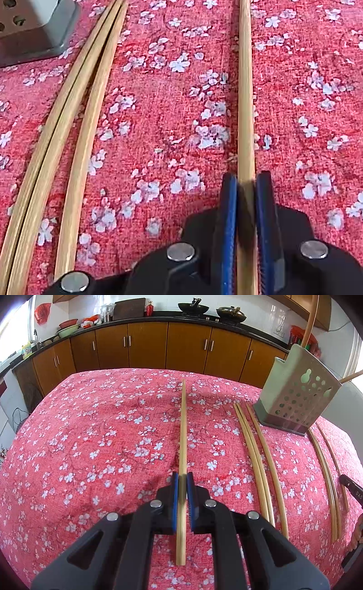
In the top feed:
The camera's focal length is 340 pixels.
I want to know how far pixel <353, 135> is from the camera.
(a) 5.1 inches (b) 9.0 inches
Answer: (a)
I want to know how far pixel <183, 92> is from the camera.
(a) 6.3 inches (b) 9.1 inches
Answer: (a)
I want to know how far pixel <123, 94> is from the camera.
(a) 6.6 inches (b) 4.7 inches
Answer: (a)
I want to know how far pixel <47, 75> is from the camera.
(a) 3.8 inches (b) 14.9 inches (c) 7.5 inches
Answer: (c)
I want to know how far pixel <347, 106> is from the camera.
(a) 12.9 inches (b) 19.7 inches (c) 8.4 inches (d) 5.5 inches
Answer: (d)
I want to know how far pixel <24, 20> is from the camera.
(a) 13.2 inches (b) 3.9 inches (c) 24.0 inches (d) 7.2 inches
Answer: (d)
